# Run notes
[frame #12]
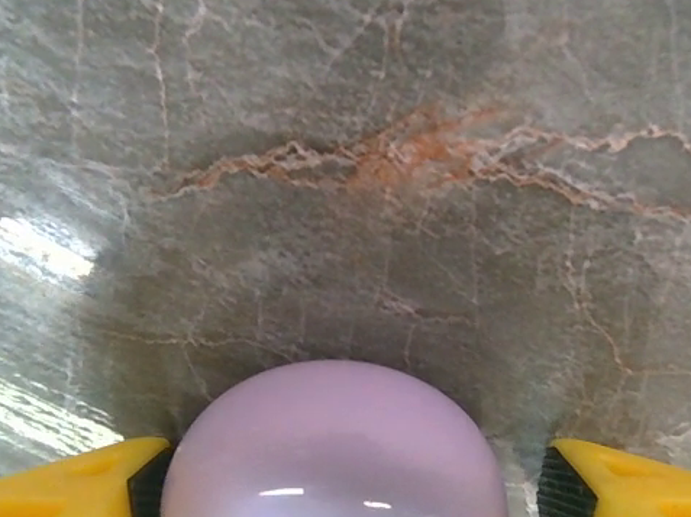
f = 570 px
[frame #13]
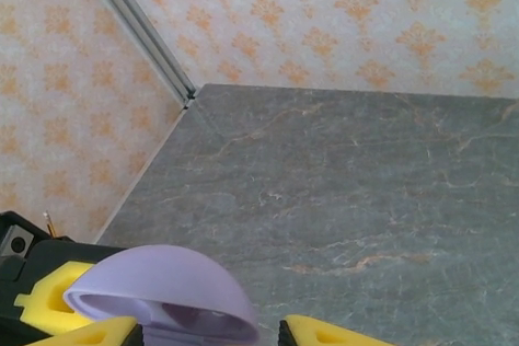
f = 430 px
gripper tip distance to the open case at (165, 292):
1.4 centimetres
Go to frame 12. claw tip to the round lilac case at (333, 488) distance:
2.3 centimetres
